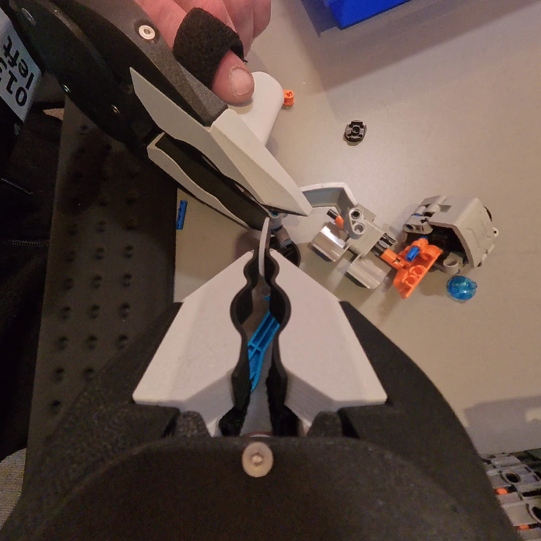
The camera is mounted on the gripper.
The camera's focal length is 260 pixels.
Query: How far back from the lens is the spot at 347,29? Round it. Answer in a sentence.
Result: The range from the camera to the spot at 347,29 is 0.23 m.
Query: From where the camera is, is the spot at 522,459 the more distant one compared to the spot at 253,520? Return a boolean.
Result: true
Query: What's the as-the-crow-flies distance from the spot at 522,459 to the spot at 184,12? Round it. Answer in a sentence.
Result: The distance from the spot at 522,459 to the spot at 184,12 is 0.28 m.
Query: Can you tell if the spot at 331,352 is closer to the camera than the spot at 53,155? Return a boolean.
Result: true
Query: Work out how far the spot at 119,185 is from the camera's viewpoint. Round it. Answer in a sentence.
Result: Relative to the camera, the spot at 119,185 sits at a depth of 0.20 m.
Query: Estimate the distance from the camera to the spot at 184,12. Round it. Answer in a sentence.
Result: Judging by eye, the spot at 184,12 is 0.12 m from the camera.
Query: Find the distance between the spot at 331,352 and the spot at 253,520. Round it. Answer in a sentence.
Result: In the real scene, the spot at 331,352 and the spot at 253,520 are separated by 0.04 m, point to point.
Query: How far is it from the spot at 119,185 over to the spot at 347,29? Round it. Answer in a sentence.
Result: The actual distance between the spot at 119,185 and the spot at 347,29 is close to 0.23 m.
